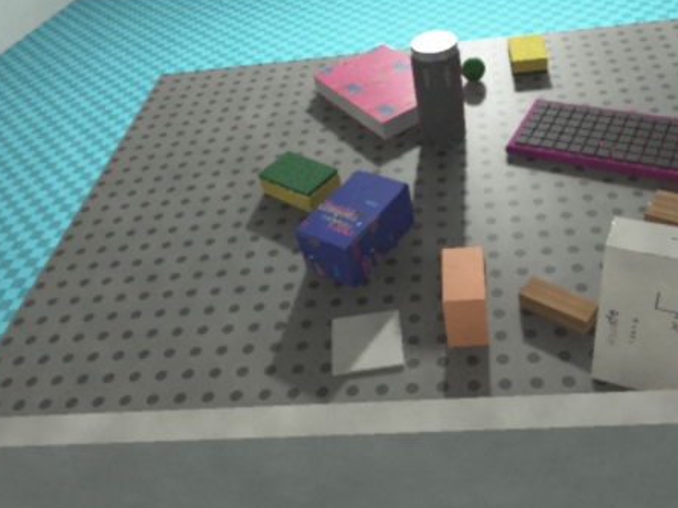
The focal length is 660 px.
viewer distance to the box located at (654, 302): 20.7 inches
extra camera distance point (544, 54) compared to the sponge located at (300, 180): 5.4 inches
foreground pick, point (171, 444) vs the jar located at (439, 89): Point (171, 444)
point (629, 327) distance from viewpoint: 21.9 inches
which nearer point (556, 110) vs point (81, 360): Point (81, 360)
